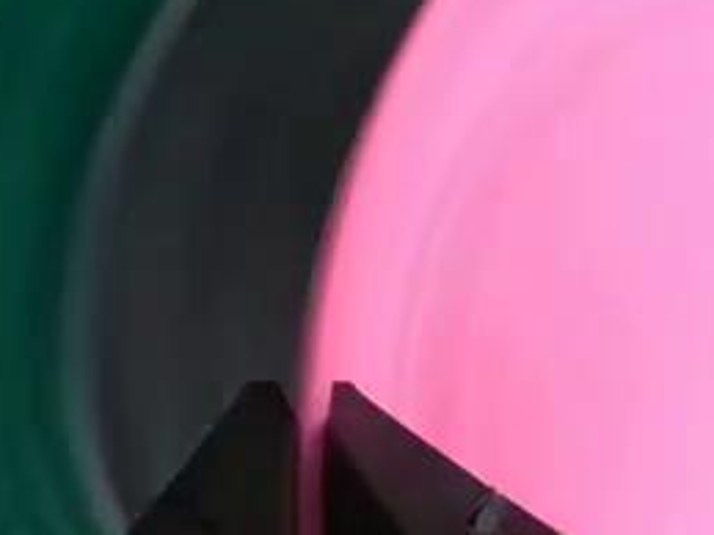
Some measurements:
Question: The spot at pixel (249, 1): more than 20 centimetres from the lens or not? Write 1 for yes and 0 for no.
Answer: 0

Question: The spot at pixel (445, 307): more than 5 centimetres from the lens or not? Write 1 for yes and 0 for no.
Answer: 1

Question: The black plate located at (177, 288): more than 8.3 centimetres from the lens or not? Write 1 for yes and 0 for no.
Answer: 1

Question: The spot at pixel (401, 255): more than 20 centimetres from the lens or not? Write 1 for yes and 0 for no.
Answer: 0

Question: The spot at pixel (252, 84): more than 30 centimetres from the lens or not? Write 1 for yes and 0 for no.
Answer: 0

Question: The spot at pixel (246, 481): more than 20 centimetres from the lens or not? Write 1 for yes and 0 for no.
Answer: 0

